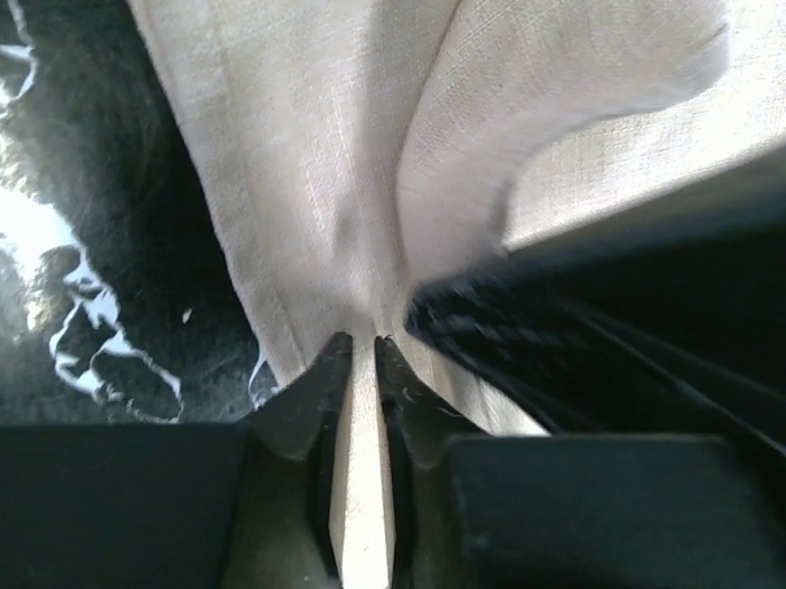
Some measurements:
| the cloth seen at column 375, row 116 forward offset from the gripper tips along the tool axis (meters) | 0.04 |
